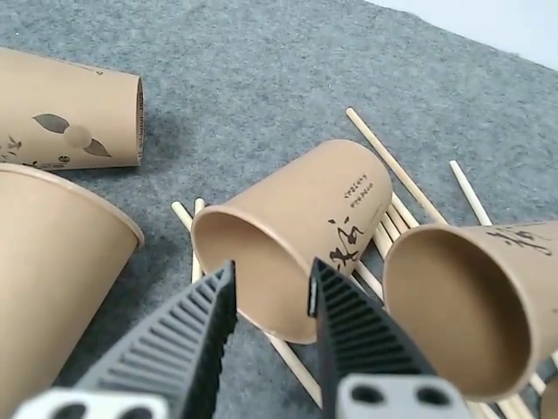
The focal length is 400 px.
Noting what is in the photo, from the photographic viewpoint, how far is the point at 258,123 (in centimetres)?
26.4

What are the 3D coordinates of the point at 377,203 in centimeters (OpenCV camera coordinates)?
(4.8, -0.1, 17.9)

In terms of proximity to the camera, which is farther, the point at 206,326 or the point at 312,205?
the point at 312,205

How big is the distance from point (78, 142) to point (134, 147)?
2.5 centimetres

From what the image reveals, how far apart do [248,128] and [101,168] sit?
9.3 centimetres

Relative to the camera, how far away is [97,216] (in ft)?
0.467

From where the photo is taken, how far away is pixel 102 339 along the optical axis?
17.8 cm

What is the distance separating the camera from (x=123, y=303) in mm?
188

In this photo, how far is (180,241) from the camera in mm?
207

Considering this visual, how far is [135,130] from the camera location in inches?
7.70

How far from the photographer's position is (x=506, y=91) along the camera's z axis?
318 millimetres

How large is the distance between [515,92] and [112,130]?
12.00 inches

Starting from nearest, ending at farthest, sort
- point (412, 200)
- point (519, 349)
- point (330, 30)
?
point (519, 349) → point (412, 200) → point (330, 30)

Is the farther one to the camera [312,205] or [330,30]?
[330,30]

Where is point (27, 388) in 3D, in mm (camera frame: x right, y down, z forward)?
(-78, 59, 127)

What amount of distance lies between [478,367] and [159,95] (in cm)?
23.2

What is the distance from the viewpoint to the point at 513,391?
0.388ft

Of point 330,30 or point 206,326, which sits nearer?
point 206,326

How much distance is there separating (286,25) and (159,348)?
29.5 centimetres

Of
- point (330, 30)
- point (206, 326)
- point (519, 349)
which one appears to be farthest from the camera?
point (330, 30)

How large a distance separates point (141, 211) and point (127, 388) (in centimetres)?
14.3

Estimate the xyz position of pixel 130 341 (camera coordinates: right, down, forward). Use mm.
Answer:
(-32, 31, 90)

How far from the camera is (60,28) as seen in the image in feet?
0.958
